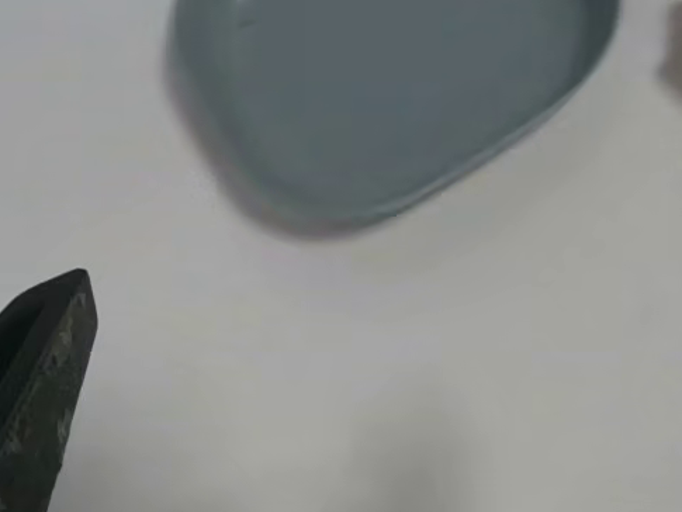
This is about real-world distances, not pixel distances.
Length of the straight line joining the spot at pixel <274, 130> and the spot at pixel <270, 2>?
Somewhere around 5.1cm.
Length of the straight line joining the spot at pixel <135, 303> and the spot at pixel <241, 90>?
Somewhere around 8.3cm.
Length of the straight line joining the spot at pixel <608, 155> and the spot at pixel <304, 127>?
Somewhere around 10.1cm.
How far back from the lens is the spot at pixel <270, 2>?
It's about 33.4cm away.
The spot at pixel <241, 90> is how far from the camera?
32.4cm.
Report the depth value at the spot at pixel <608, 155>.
The camera is 28.1cm from the spot at pixel <608, 155>.
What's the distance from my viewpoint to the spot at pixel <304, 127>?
It's 31.3cm away.
